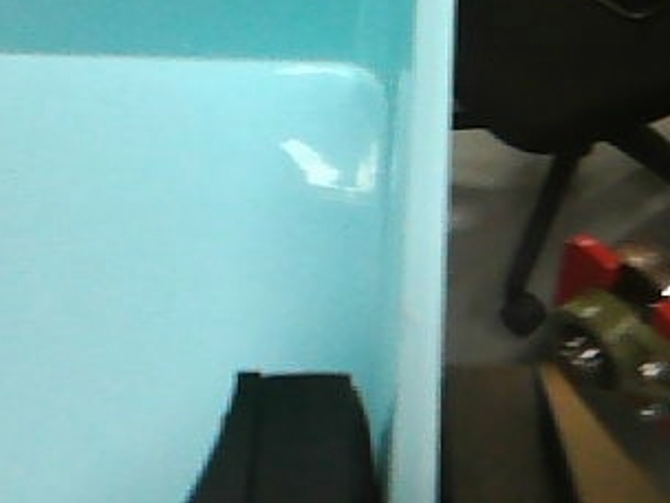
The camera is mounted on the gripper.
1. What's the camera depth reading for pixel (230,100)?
9.7 inches, roughly.
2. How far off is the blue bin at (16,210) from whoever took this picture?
Maybe 9.0 inches.
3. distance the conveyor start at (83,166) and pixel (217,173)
This photo doesn't show any conveyor start.
